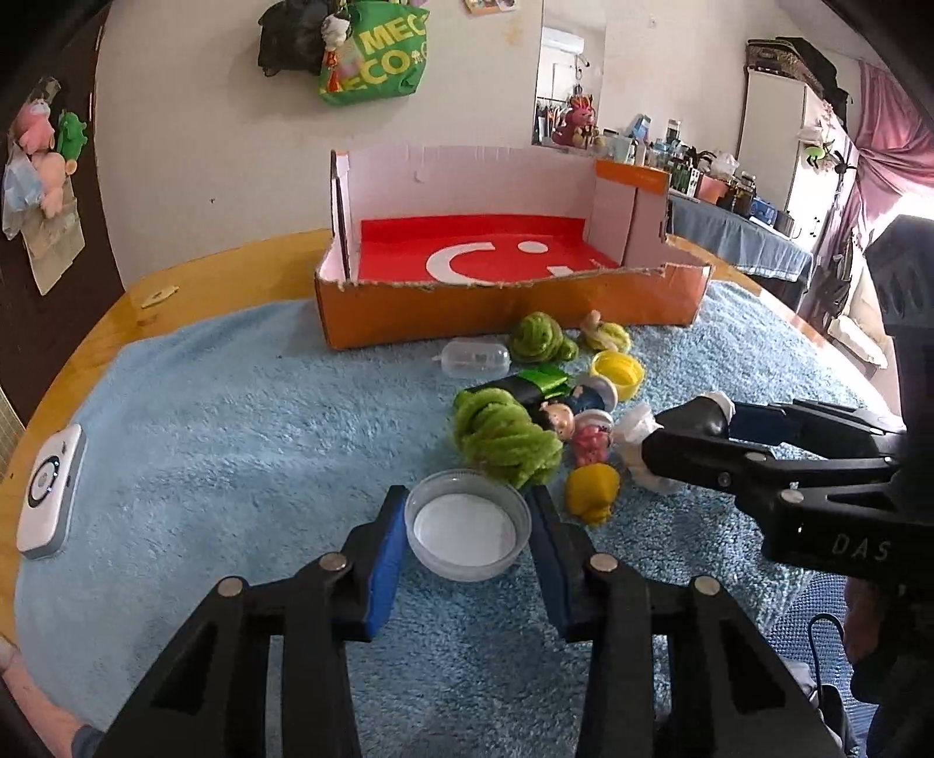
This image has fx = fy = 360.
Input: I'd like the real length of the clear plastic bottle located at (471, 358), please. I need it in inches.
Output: 1.4 in
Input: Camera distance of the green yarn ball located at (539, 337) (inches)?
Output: 7.2 in
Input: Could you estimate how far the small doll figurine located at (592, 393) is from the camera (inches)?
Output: 6.6 in
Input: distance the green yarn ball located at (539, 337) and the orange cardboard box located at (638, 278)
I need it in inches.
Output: 3.2 in
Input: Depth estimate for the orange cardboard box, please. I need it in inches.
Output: 7.6 in
